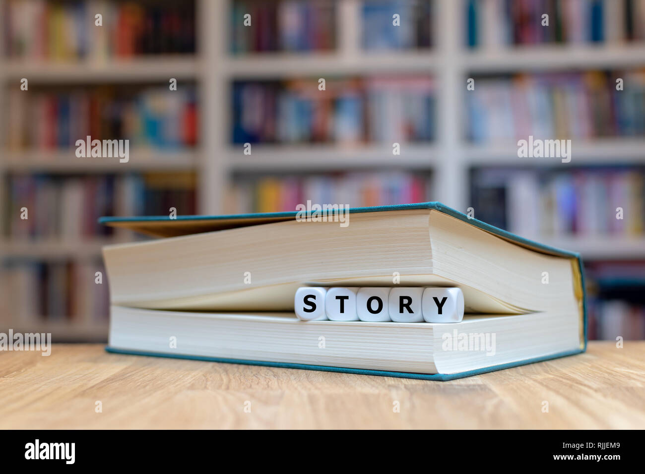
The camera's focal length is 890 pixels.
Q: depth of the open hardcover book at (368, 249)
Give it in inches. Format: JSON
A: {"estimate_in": 12.9}
